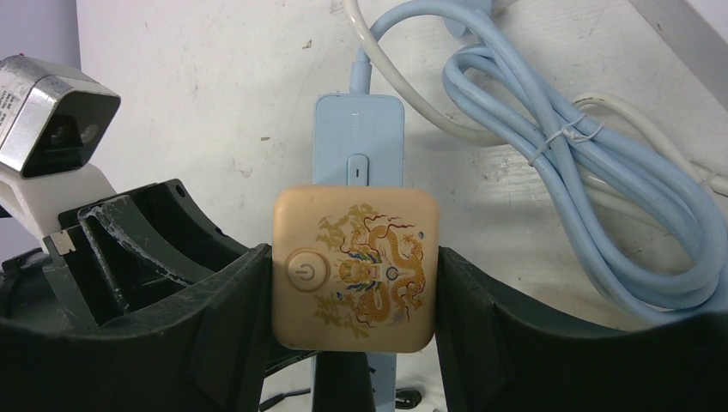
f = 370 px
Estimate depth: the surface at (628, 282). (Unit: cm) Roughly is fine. 18
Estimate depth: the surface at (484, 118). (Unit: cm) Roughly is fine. 21
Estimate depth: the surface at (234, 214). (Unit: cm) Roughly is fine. 38
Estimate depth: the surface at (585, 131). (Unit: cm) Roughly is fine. 18
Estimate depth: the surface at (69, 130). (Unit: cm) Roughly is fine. 15
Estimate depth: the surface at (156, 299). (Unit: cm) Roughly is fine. 16
